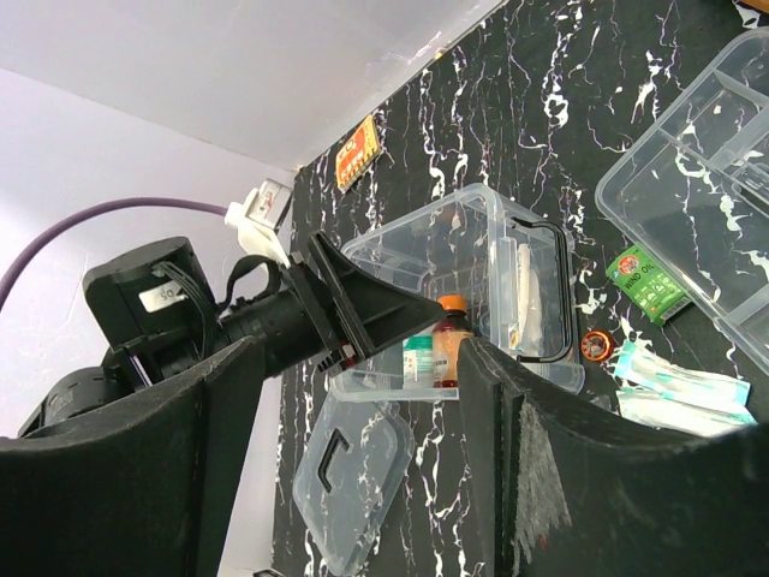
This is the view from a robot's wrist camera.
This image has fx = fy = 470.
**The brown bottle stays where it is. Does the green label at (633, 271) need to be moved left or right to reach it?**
left

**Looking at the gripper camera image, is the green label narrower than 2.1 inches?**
Yes.

